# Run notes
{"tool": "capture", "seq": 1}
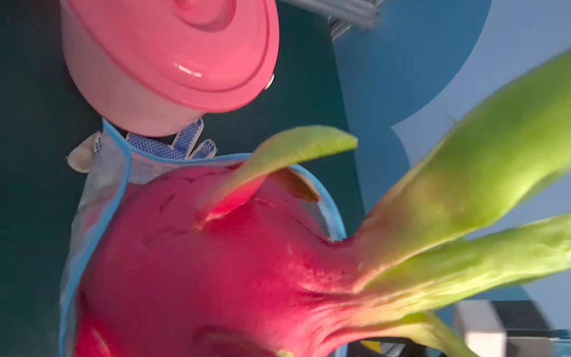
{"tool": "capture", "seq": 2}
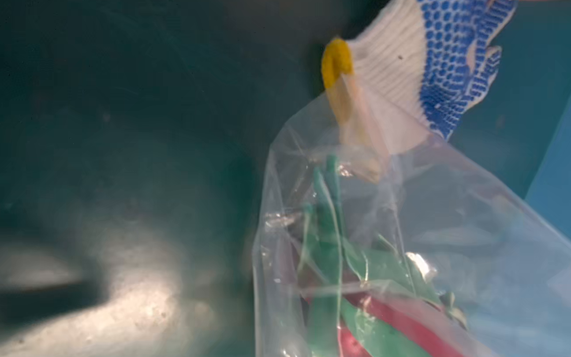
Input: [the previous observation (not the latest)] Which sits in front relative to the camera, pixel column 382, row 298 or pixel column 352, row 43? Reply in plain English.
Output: Pixel column 382, row 298.
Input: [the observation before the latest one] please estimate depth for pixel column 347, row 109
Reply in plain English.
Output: I'd say 74.7 centimetres.
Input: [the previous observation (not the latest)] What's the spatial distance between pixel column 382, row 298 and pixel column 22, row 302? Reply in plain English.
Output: Straight line: 39.3 centimetres.
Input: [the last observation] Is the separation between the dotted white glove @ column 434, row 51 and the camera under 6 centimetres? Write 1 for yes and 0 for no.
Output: 0
